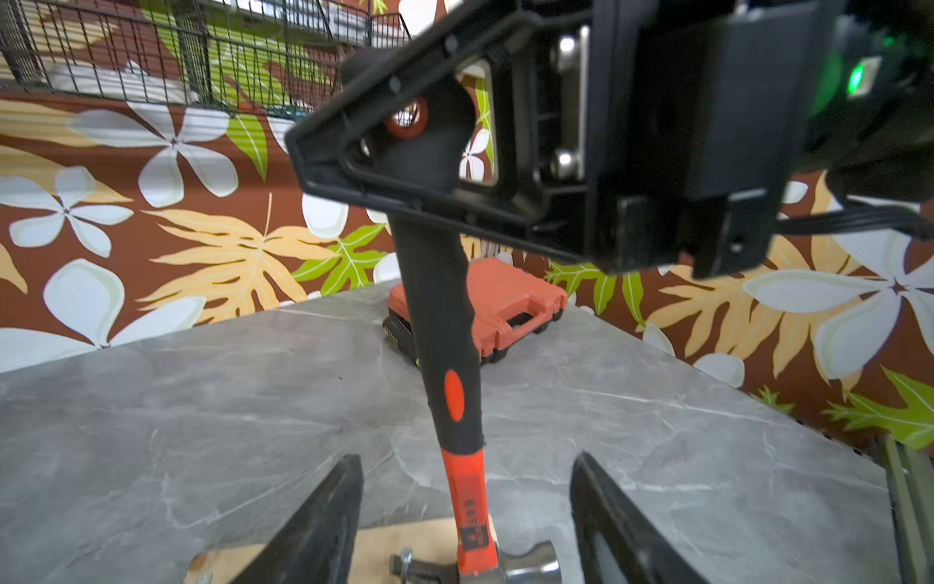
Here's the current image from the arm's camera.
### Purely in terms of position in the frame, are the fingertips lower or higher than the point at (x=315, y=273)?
lower

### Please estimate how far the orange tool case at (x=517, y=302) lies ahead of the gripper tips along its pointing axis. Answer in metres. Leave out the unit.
0.406

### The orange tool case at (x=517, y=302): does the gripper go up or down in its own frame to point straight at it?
down

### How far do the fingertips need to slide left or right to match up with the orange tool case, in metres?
right 0.086

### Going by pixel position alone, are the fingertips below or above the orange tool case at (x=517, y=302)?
below

